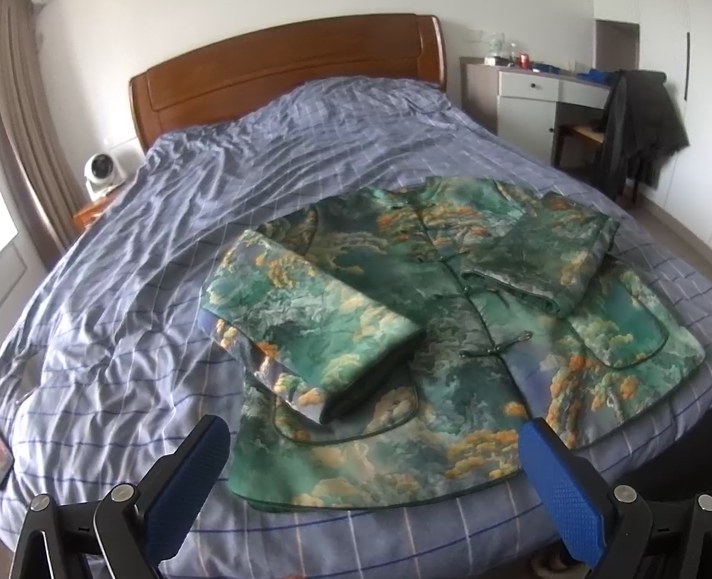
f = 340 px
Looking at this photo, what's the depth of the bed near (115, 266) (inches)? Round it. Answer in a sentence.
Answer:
Measured from the camera, the bed near (115, 266) is 26 inches away.
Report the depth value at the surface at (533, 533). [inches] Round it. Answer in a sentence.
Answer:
The camera's distance to the surface at (533, 533) comes out to 9 inches.
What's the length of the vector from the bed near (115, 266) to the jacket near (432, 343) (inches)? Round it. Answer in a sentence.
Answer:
The distance from the bed near (115, 266) to the jacket near (432, 343) is 28 inches.
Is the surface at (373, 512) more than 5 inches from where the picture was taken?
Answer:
Yes.
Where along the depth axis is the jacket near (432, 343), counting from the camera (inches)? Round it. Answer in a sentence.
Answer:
Seen from the camera, the jacket near (432, 343) lies at a depth of 14 inches.
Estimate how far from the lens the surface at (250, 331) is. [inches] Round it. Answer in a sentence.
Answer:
The range from the camera to the surface at (250, 331) is 14 inches.
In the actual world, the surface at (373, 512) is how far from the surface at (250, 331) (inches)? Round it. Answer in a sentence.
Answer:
The straight-line distance between the surface at (373, 512) and the surface at (250, 331) is 9 inches.
